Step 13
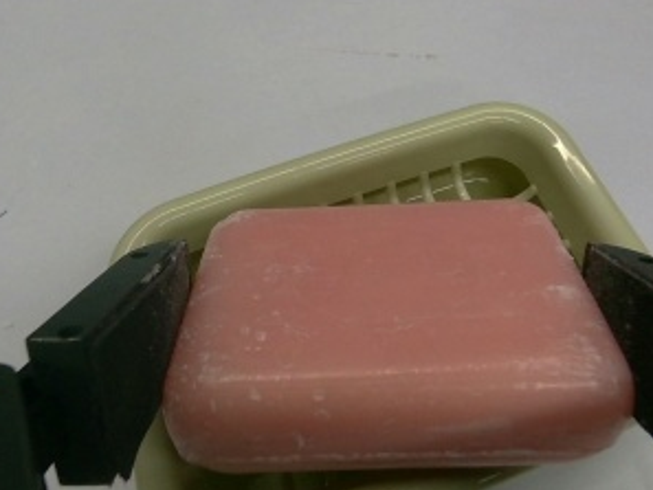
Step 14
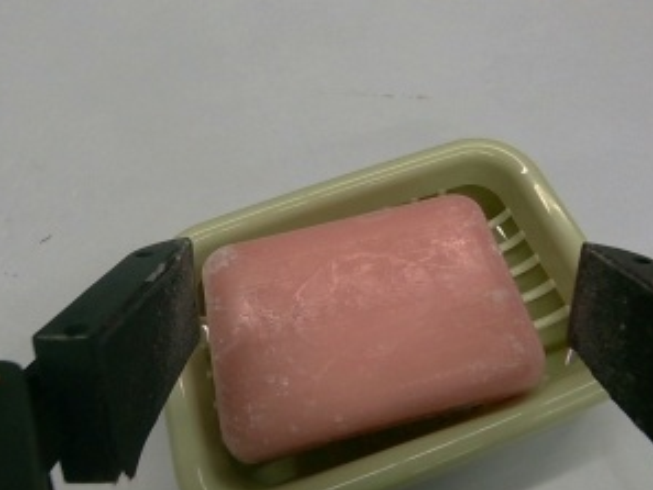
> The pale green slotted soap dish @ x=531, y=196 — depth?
14.0 cm.
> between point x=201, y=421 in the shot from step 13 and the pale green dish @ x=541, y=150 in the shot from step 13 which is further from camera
The pale green dish @ x=541, y=150 in the shot from step 13.
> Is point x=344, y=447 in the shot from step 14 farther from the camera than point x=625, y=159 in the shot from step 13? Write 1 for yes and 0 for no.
0
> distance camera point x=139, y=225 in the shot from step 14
18.3 cm.
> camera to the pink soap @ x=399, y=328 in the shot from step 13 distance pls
7.5 cm.
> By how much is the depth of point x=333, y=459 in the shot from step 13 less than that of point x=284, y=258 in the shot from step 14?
4.7 cm.
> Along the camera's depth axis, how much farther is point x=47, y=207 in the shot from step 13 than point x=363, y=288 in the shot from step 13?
7.9 cm.
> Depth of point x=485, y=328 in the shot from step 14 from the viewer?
10.9 cm.
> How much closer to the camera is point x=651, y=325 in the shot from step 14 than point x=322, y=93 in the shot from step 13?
10.0 cm.
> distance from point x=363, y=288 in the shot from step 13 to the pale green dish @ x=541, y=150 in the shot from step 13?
7.2 cm.
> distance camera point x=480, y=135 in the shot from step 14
19.0 cm.
